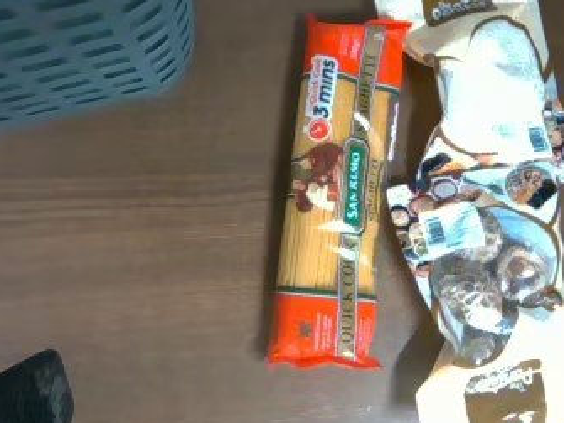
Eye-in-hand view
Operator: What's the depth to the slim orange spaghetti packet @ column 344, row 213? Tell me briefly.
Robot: Close to 0.441 m.
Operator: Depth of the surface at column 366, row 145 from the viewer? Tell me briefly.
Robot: Depth: 0.455 m.
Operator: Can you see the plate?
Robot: nope
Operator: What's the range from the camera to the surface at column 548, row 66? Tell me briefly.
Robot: Looks like 0.484 m.
